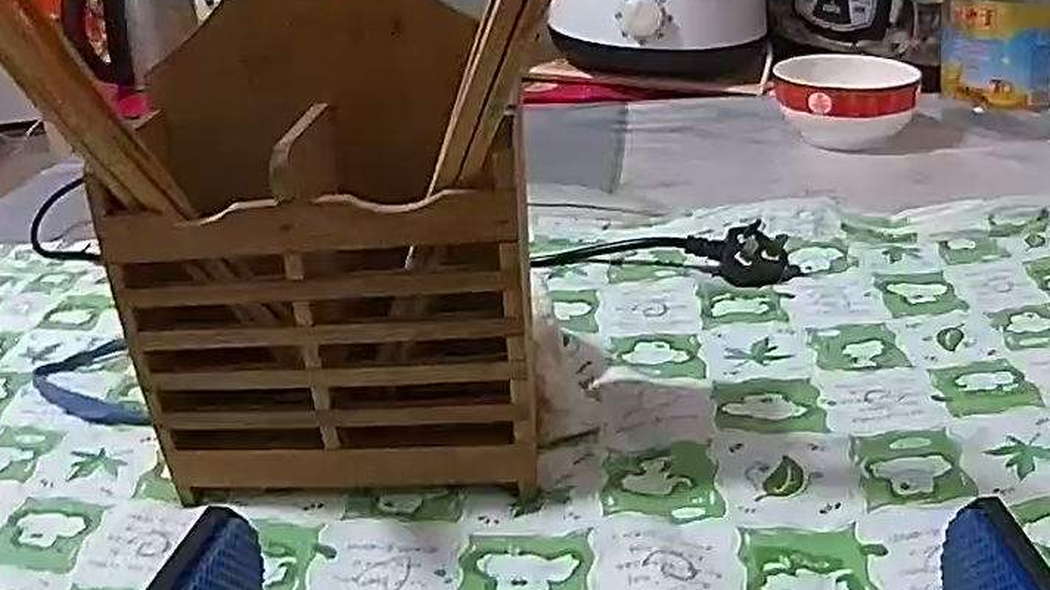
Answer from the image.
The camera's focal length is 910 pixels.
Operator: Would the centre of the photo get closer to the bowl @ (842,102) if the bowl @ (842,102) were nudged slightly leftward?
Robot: Yes
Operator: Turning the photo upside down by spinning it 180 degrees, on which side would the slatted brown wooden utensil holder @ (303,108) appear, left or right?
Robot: Right
